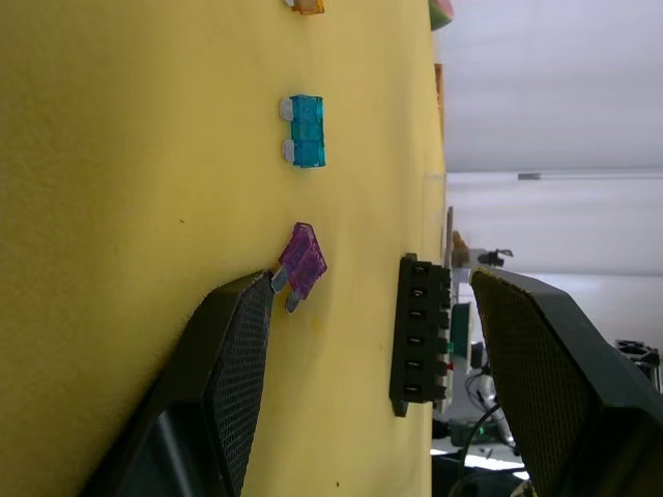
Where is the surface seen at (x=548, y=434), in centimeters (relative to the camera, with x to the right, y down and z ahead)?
(3.4, 3.0, 6.4)

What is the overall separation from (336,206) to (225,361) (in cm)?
9.3

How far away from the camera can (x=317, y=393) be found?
130 mm

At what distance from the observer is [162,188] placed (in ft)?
0.218

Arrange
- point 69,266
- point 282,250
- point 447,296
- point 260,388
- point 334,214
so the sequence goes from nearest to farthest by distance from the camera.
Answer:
point 69,266 < point 260,388 < point 282,250 < point 334,214 < point 447,296

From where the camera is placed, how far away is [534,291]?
7.2 centimetres

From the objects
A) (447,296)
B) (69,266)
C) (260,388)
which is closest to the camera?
(69,266)

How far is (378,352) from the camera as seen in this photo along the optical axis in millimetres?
227

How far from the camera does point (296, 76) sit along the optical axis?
11.3cm

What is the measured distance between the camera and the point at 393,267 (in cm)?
26.4

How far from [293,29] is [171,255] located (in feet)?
0.245

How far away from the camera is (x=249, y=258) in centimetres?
9.2

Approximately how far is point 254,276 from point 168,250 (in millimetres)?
20

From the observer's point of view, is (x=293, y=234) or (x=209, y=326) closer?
(x=209, y=326)

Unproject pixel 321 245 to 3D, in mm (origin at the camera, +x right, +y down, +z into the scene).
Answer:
(-3, 0, 133)

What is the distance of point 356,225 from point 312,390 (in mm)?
73

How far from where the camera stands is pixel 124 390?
6.1 centimetres

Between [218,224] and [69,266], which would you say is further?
[218,224]

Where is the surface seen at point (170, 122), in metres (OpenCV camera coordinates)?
(-0.027, -0.020, 0.067)

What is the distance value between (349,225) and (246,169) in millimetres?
77

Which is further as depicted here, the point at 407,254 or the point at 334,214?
the point at 407,254

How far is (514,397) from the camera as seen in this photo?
0.249 feet
